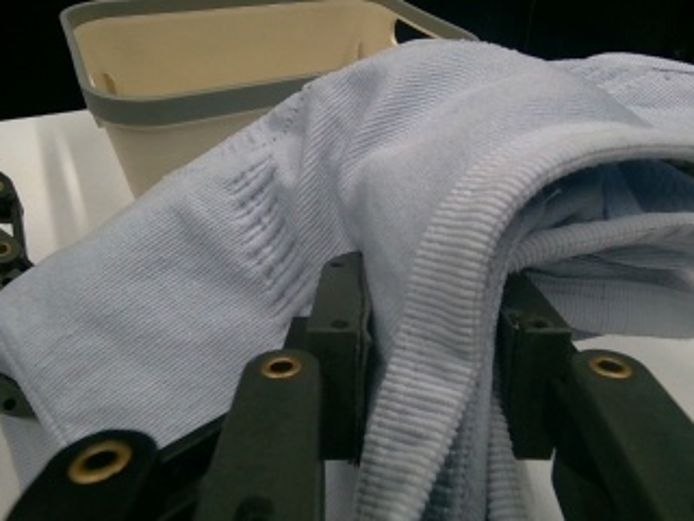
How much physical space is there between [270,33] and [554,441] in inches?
17.76

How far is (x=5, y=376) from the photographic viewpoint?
13.9cm

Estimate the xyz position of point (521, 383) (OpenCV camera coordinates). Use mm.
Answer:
(28, 19, 72)

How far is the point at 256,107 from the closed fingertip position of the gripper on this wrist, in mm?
203

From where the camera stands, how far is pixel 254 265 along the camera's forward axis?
10.9cm

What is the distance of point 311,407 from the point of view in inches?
2.36

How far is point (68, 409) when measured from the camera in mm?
102

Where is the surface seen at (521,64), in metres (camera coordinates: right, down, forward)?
(0.037, -0.042, 0.097)

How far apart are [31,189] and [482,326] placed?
36.8cm

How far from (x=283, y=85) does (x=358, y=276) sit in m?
0.217

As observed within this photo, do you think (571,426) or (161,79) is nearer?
(571,426)

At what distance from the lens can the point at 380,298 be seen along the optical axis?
82mm

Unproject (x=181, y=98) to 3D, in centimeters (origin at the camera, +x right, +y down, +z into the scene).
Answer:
(-8.7, -8.5, 25.4)

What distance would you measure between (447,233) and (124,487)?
0.054 m

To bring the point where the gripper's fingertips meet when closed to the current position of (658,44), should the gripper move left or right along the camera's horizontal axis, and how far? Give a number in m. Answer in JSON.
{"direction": "right", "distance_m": 0.854}

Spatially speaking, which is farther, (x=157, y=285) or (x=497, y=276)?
(x=157, y=285)

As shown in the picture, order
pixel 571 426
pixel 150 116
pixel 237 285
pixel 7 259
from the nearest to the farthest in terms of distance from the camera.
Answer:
1. pixel 571 426
2. pixel 237 285
3. pixel 7 259
4. pixel 150 116

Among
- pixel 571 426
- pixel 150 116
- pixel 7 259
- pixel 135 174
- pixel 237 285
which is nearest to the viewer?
pixel 571 426

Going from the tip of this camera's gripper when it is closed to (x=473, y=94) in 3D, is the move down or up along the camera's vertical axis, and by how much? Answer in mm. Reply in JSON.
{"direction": "up", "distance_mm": 39}

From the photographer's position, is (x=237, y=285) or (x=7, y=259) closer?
(x=237, y=285)

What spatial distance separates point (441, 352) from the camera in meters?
0.070

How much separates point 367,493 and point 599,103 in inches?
3.23

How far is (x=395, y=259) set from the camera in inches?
3.18

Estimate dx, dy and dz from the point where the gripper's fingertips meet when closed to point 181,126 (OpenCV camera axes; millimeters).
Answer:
(-107, -80, 155)

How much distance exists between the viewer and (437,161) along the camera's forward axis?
84 millimetres

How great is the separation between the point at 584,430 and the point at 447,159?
48 mm

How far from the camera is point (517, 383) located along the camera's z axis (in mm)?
73
